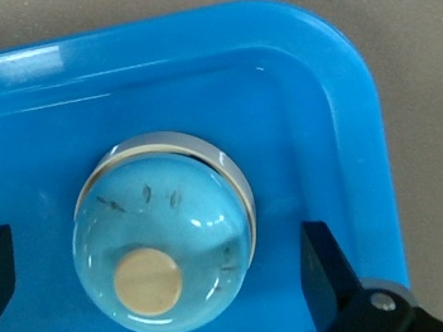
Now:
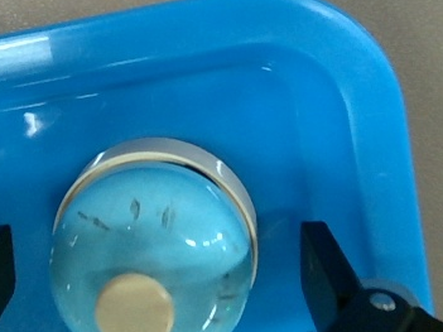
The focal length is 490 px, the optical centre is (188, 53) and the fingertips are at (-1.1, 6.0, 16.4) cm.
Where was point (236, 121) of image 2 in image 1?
[235, 116]
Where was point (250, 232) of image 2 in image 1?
[248, 213]
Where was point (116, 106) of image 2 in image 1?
[128, 104]
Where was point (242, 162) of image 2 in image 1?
[241, 151]
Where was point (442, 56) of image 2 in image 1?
[417, 55]
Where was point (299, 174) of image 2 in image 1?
[291, 162]
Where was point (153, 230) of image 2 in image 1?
[163, 211]
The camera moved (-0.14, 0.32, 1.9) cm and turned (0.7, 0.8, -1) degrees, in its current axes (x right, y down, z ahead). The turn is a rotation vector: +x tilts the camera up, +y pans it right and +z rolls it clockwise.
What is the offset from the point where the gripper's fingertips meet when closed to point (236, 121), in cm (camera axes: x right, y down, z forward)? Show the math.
Same point in image 1: (235, 116)
Lens distortion: small
Corrected for the turn = (235, 116) rotated by (-0.7, -0.8, 1) degrees = (227, 123)
Shift in x = 227 - 236 = -9 px, too small to triangulate
Depth ≈ 15.3 cm
Right of the camera = (x - centre x) · depth / focal length = (236 - 188) · 15.3 / 490 = 1.5 cm
Down from the camera = (y - centre y) · depth / focal length = (121 - 53) · 15.3 / 490 = 2.1 cm
From the fingertips = (right, down, depth) - fingertips = (1.5, 2.1, 15.3) - (-1.1, 6.0, 16.4) = (2.6, -3.9, -1.1) cm
Would closing now pinch that exact spot? no
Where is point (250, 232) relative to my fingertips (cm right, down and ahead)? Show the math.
Same point in image 1: (248, 213)
Lens distortion: small
Corrected for the turn = (248, 213) rotated by (-0.7, -0.8, 1) degrees = (238, 220)
Shift in x = 238 - 250 = -12 px
Pixels from centre = 238 - 188 = 50 px
Depth = (focal length · move right - pixels from centre · move ahead) / shift = (490 · (-0.14) - 50 · 1.9) / (-12) = (-68.6 - 95) / (-12) = -163.6 / (-12) = 13.6 cm
Right of the camera = (x - centre x) · depth / focal length = (250 - 188) · 13.6 / 490 = 1.7 cm
Down from the camera = (y - centre y) · depth / focal length = (232 - 53) · 13.6 / 490 = 5.0 cm
From the fingertips = (right, down, depth) - fingertips = (1.7, 5.0, 13.6) - (-1.1, 6.0, 16.4) = (2.8, -1.0, -2.8) cm
Would closing now pinch that exact spot? maybe
